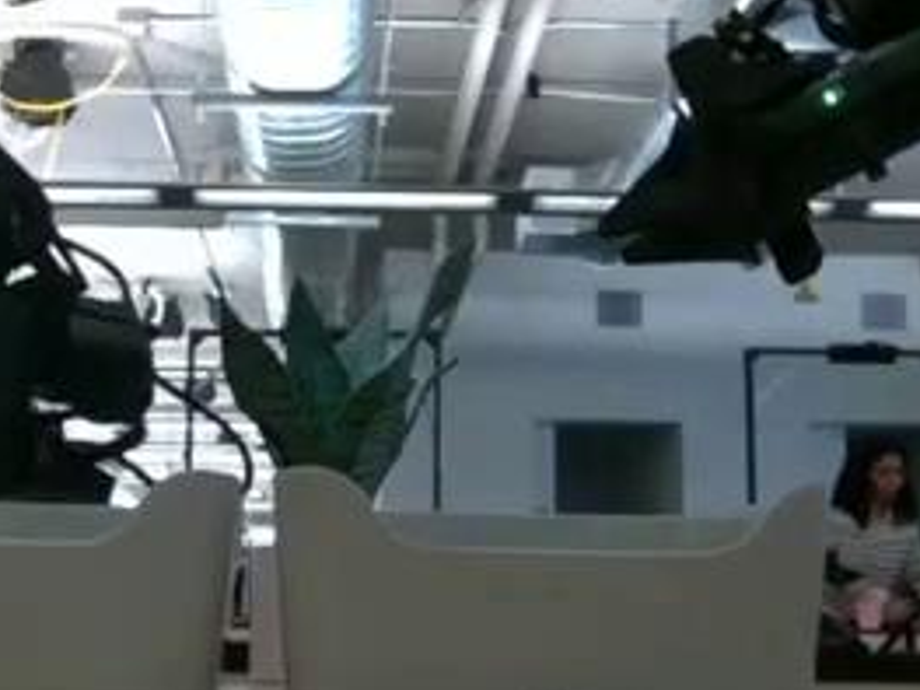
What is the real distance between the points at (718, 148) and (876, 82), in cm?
9.9
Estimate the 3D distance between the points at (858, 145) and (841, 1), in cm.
8.9
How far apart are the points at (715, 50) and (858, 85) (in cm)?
8.4
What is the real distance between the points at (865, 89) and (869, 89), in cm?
0.2
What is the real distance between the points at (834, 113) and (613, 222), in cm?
12.2
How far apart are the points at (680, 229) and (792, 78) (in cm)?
10.2
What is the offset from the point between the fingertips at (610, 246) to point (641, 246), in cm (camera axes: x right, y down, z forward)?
2.2, -0.2, 1.1
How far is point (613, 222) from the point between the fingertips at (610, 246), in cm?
2.9
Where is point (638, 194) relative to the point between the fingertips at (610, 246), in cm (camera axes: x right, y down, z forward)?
0.6, -2.1, -3.8
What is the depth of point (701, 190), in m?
0.604
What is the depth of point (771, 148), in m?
0.605
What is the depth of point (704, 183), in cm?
59.1
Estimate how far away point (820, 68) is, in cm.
60.3
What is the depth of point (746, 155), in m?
0.570
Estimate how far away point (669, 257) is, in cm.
67.6
